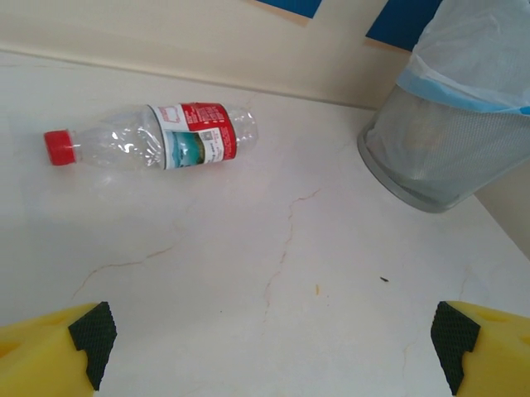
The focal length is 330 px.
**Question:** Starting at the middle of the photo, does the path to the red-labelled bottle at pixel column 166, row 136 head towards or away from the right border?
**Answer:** away from

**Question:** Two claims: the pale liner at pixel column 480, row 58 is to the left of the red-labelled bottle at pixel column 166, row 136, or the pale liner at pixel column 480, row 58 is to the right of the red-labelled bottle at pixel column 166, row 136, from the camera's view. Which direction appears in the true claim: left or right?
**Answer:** right

